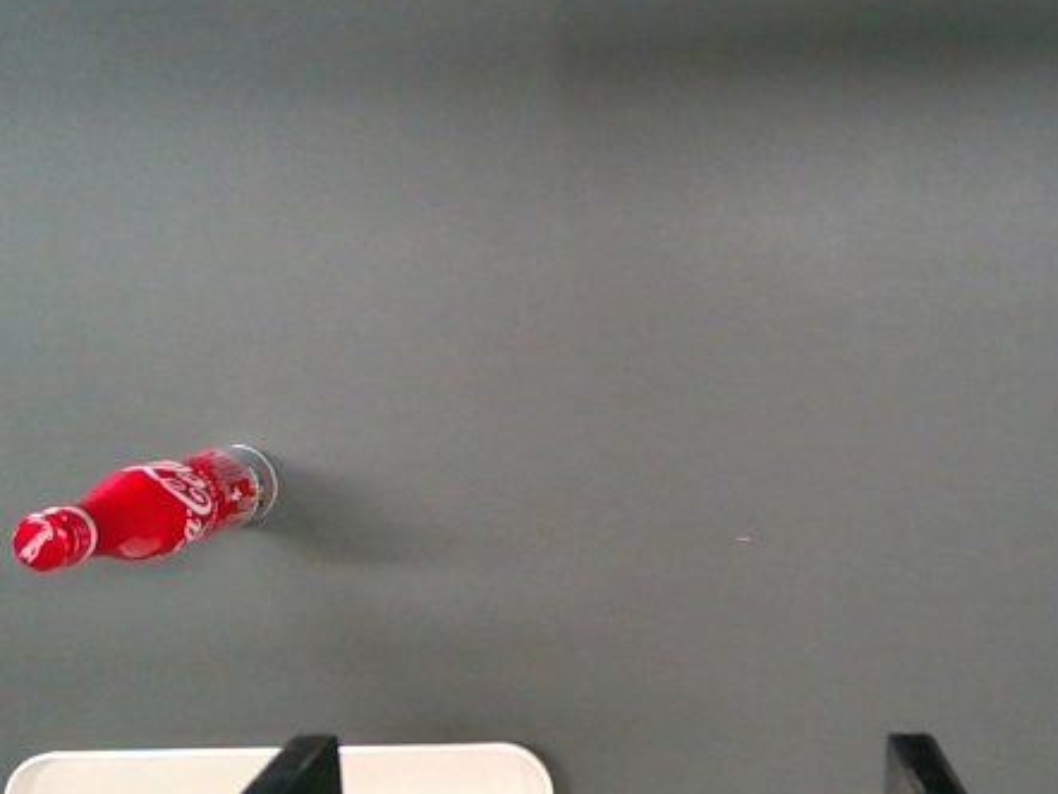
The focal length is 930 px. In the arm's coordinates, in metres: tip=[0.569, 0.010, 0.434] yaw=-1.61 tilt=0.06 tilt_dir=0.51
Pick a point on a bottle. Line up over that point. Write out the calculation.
Bottle: at (144, 508)
Spot straight below the gripper: (673, 464)
Error right in the picture ~ -0.275 m
Error up in the picture ~ -0.004 m
Picture right, in the arm's axes = (cos(yaw), sin(yaw)) = (cos(-1.61), sin(-1.61)) = (-0.039, -0.999)
Picture up, in the arm's axes = (-sin(yaw), cos(yaw)) = (0.999, -0.039)
Move = error right * picture right + error up * picture up = -0.275 * (-0.039, -0.999) + (-0.004) * (0.999, -0.039) = (0.007, 0.275) m
Goal = tip + move = (0.569, 0.010) + (0.007, 0.275) = (0.576, 0.285) m
Distance to move = sqrt(0.007**2 + 0.275**2) = 0.275 m
Lined up before the move (within 0.02 m)? 0.275 >= 0.02, so no
